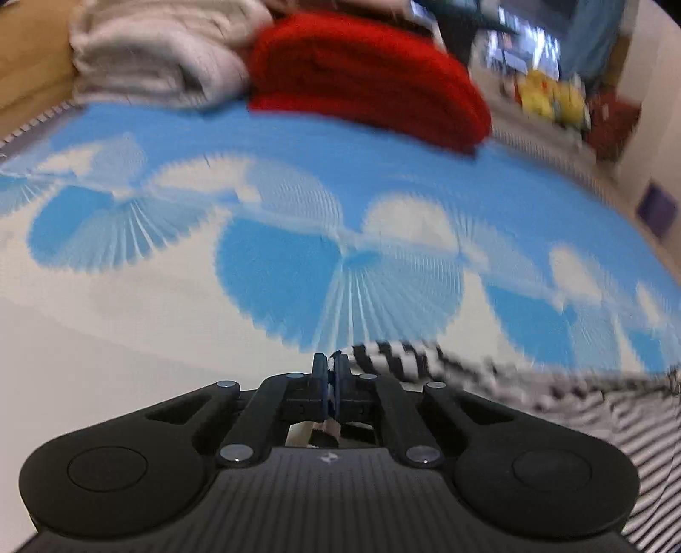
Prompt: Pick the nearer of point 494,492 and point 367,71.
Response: point 494,492

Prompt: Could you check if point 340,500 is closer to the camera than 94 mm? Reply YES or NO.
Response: YES

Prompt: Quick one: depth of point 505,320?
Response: 313 mm

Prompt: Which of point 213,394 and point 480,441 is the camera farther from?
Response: point 213,394

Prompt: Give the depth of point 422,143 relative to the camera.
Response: 667 mm

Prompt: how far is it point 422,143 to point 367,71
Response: 215 mm

